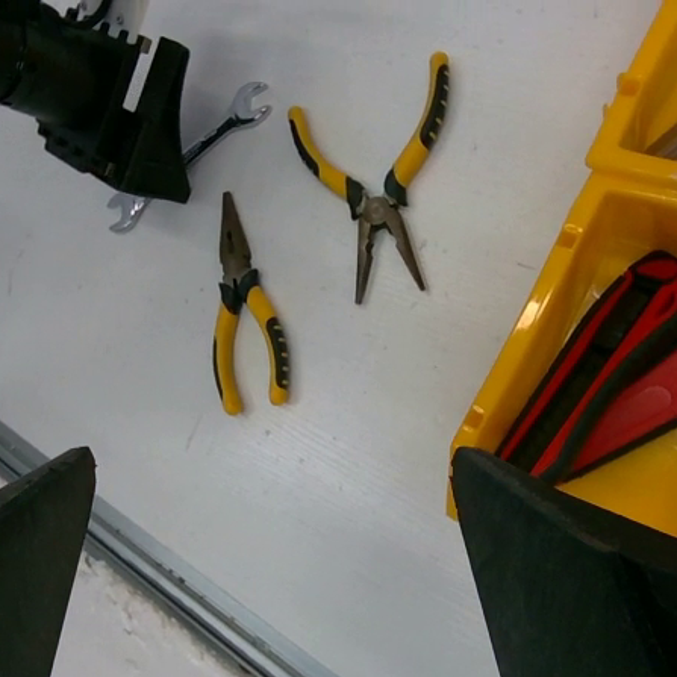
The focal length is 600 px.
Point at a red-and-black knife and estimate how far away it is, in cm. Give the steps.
Location: (642, 314)
Opposite edges: (568, 340), (623, 387)
Size in pixels = √((623 − 568)² + (387 − 340)²) = 72 px
True size ≈ 3.3 cm
Depth = focal length × true size / size in pixels = 600 × 3.3 / 72 = 27.5 cm
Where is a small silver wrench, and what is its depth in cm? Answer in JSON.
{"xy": [243, 114], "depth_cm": 44.6}
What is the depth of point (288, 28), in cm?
43.6
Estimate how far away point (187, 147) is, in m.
0.472
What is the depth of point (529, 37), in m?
0.349
